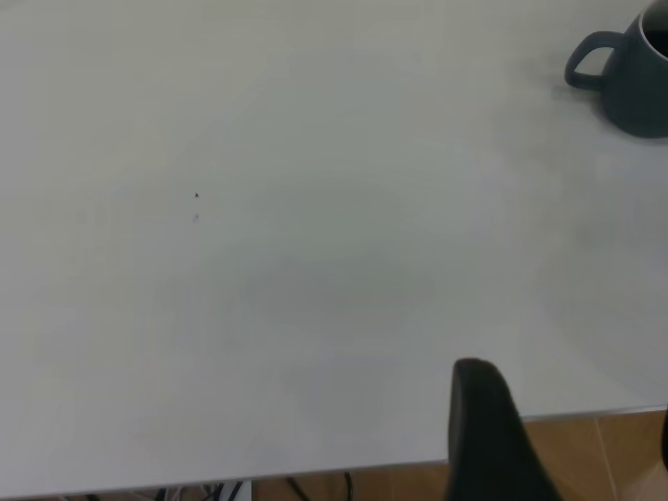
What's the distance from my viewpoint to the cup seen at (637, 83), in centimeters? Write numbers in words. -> fifty-one centimetres
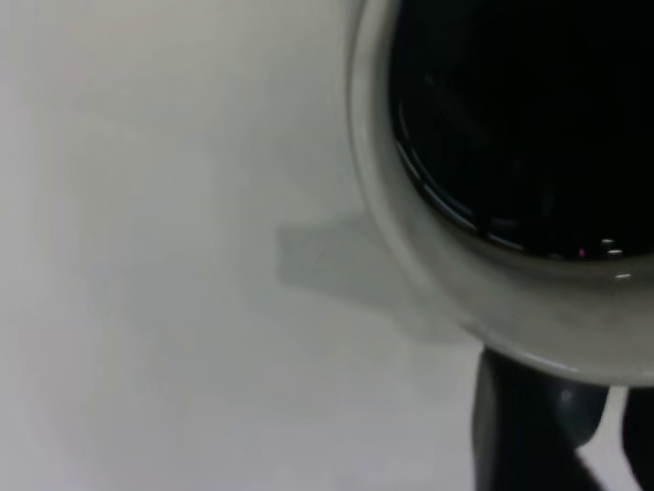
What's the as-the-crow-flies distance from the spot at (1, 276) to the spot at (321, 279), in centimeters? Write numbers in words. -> twelve centimetres
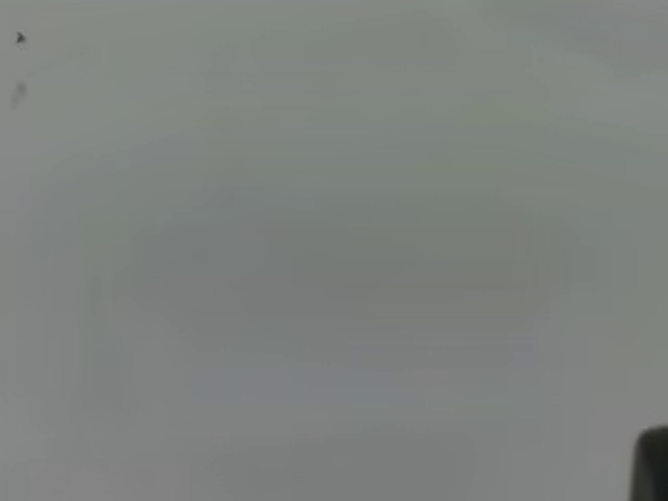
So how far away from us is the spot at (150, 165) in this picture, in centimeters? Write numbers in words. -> fifty-three centimetres
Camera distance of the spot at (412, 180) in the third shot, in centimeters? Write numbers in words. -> fifty-two centimetres
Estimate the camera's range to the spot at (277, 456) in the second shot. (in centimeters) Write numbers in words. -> twenty-five centimetres
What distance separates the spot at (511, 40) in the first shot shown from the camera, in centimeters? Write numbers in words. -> sixty-one centimetres
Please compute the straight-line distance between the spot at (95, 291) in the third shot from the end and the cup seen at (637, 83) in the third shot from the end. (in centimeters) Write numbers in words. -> forty-six centimetres
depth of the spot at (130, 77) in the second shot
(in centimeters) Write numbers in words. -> twenty centimetres
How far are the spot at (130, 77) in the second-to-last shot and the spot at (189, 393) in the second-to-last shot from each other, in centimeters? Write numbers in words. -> twelve centimetres
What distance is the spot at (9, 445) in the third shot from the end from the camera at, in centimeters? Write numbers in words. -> forty-six centimetres
